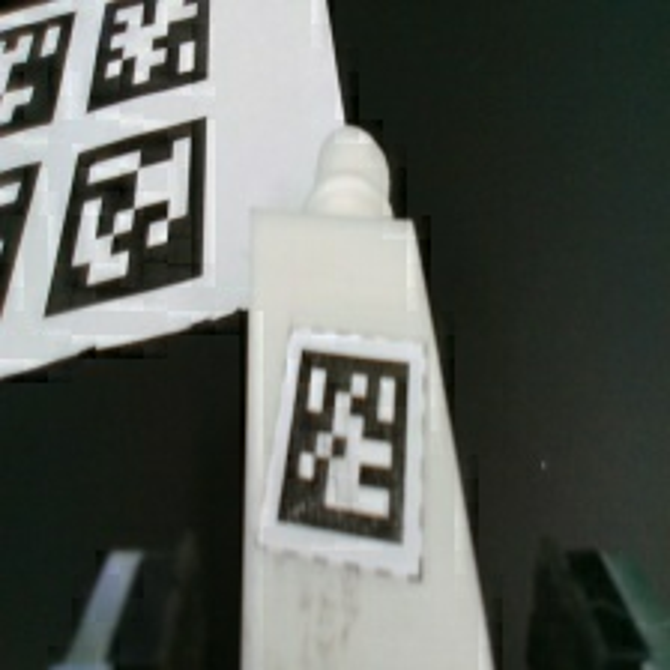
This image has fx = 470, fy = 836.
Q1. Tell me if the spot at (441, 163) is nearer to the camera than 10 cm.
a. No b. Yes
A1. a

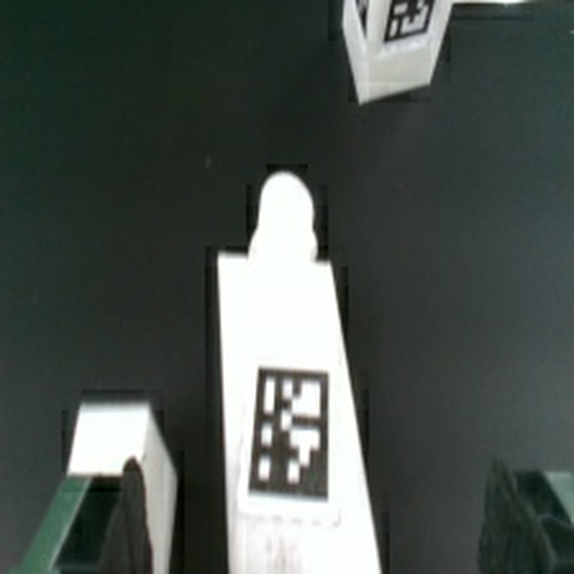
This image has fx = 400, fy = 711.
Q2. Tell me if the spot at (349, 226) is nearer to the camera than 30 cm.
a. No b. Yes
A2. b

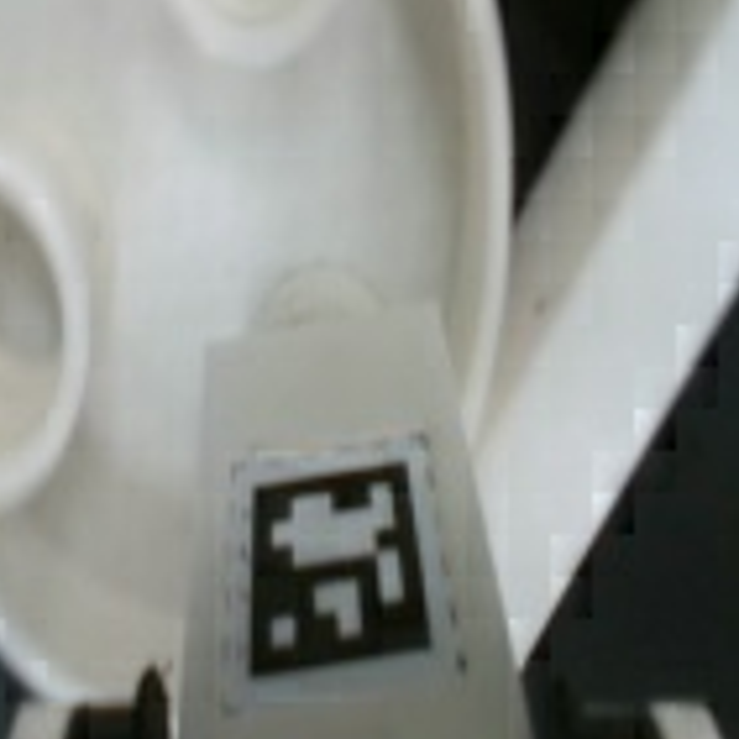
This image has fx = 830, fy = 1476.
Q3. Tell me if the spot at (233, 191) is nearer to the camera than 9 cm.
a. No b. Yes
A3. a

